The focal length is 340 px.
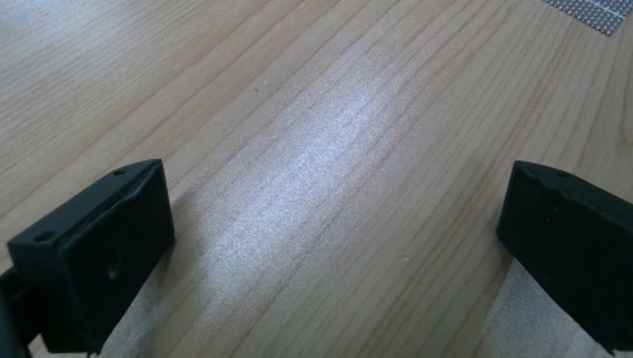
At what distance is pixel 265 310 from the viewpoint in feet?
0.29

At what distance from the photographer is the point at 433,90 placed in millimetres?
117

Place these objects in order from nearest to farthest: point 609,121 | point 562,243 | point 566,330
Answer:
point 562,243
point 566,330
point 609,121

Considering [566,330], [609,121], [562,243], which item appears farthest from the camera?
[609,121]

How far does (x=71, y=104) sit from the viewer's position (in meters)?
0.11

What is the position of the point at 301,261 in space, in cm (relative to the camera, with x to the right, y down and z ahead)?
(-0.4, 2.3, 9.5)

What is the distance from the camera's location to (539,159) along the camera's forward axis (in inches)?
4.24

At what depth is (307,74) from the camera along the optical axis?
119 mm

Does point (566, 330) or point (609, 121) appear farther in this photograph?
point (609, 121)

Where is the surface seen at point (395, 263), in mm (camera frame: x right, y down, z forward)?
(22, 24, 95)

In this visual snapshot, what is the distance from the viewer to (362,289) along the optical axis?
9.2 cm

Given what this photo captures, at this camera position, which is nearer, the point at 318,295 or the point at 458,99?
the point at 318,295

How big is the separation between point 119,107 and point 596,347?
0.15 metres

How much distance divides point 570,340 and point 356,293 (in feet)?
0.19

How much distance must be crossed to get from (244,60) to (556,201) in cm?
10.3

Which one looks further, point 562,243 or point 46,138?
point 46,138

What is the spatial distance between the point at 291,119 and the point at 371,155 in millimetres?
29

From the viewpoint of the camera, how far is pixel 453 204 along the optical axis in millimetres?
102

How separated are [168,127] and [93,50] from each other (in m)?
0.05

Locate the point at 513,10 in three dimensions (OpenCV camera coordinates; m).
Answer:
(0.079, -0.067, 0.132)

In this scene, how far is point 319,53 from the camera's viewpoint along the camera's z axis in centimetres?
12.3

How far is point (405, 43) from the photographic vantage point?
12.5 centimetres

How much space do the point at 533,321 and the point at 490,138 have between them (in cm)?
5.6
